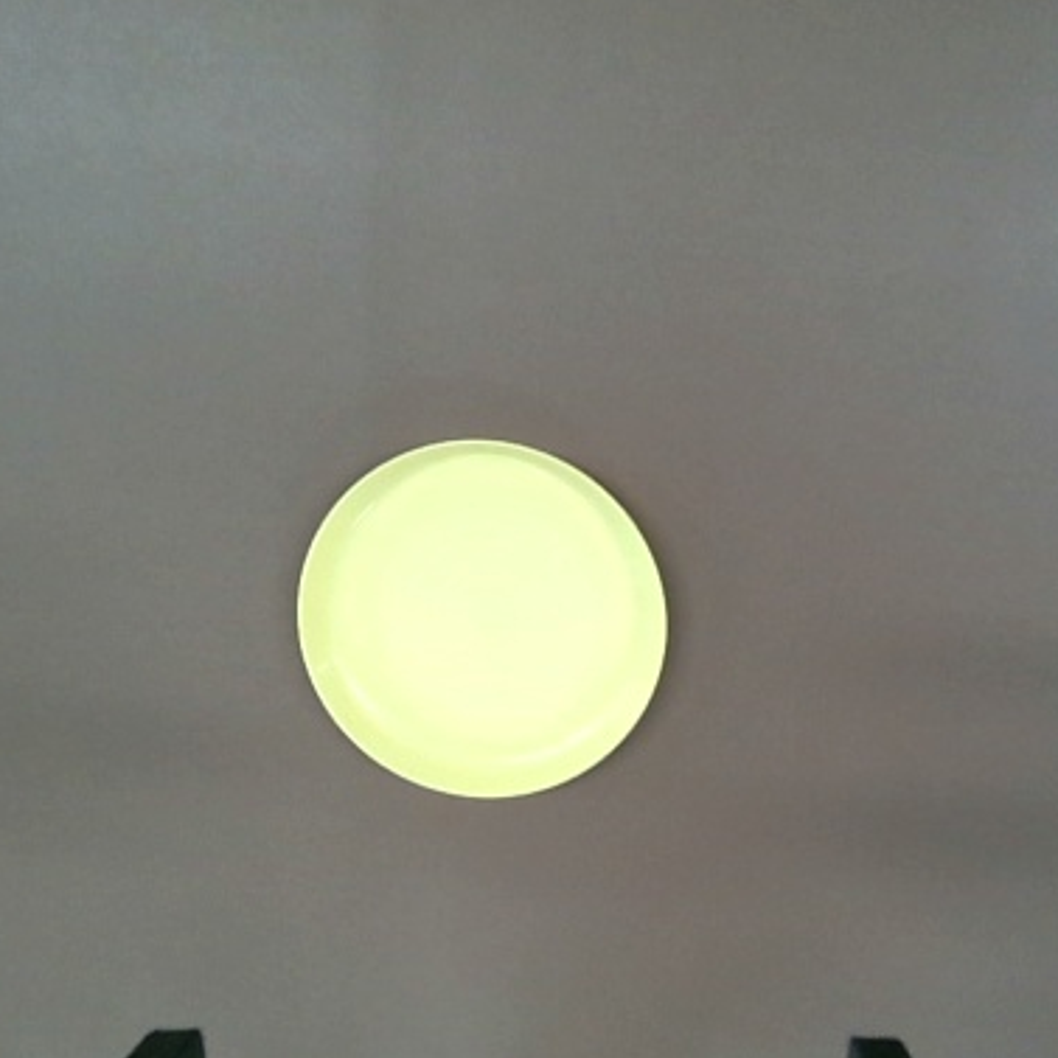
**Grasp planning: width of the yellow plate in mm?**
186mm.

